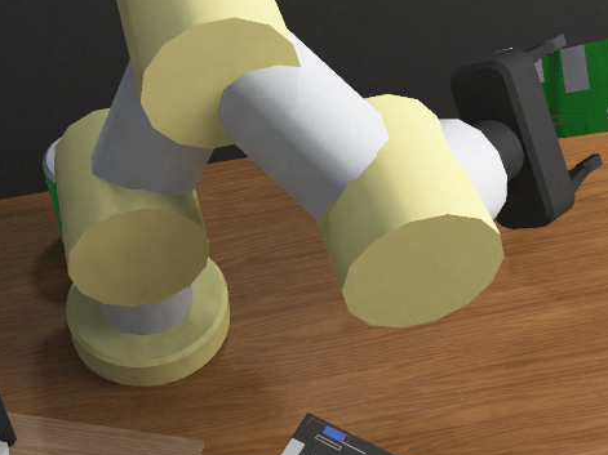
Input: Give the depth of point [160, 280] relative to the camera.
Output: 785 mm.
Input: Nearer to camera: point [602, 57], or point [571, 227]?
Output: Point [602, 57].
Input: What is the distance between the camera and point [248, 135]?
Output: 677 mm.
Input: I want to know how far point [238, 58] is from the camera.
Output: 652 mm.
